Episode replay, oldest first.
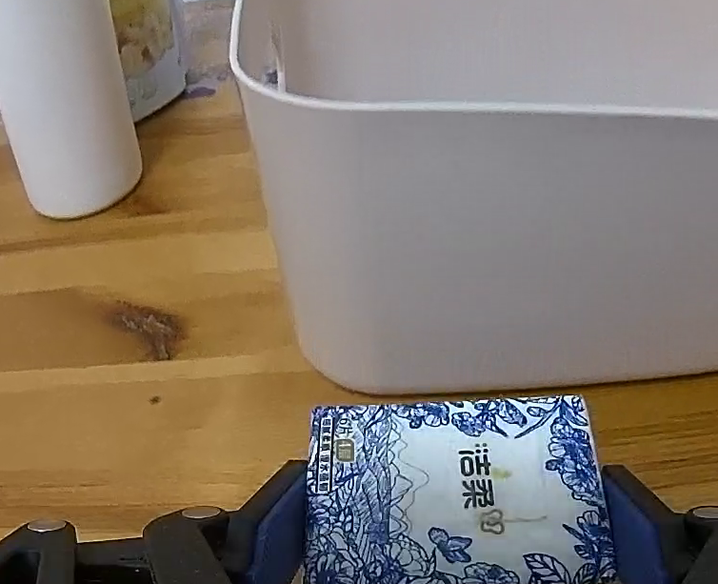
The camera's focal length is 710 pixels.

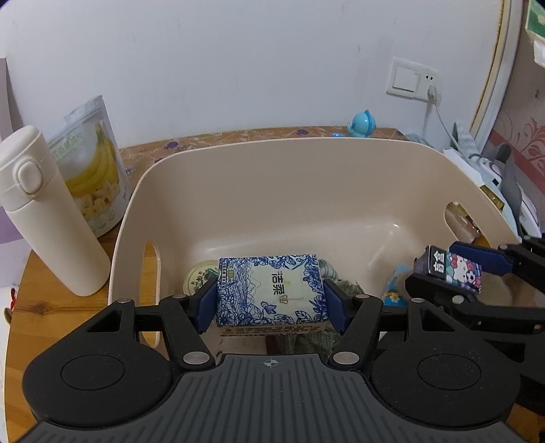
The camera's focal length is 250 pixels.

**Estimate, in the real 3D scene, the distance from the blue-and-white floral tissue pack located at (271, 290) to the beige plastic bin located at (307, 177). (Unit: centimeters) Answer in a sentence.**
A string stretched from the blue-and-white floral tissue pack located at (271, 290) to the beige plastic bin located at (307, 177) would measure 13.8 centimetres.

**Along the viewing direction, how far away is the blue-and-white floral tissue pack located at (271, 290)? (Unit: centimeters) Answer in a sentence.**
The blue-and-white floral tissue pack located at (271, 290) appears at a camera distance of 13.4 centimetres.

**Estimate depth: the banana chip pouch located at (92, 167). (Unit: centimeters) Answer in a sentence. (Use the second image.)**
Along the camera's viewing axis, the banana chip pouch located at (92, 167) is 23.9 centimetres out.

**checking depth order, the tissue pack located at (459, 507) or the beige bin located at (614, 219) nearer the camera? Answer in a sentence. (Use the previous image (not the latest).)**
Of the tissue pack located at (459, 507) and the beige bin located at (614, 219), the one in front from the camera's view is the tissue pack.

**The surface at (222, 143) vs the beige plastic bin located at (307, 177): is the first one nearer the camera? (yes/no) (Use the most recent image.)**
No.

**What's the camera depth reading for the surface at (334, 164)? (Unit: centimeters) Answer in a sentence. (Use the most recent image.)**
The estimated depth of the surface at (334, 164) from the camera is 23.6 centimetres.

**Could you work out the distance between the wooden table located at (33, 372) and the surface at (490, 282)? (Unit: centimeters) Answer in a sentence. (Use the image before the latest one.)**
Between the wooden table located at (33, 372) and the surface at (490, 282), the distance is 18.6 centimetres.

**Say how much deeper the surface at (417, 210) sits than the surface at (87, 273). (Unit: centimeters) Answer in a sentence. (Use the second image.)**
The distance from the camera to the surface at (417, 210) exceeds that to the surface at (87, 273) by 6.5 centimetres.

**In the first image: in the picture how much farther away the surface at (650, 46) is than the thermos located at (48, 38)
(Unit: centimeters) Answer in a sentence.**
From the viewpoint, the surface at (650, 46) is farther than the thermos located at (48, 38) by approximately 6.4 centimetres.

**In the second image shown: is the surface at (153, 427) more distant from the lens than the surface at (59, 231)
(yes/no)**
No.

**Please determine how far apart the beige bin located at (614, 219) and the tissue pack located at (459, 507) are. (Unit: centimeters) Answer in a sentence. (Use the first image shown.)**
The straight-line distance between the beige bin located at (614, 219) and the tissue pack located at (459, 507) is 8.9 centimetres.

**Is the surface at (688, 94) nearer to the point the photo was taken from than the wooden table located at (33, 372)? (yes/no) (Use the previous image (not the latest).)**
No.

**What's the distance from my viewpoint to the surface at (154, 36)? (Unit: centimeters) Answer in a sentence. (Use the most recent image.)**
In camera coordinates, the surface at (154, 36) has a depth of 29.8 centimetres.

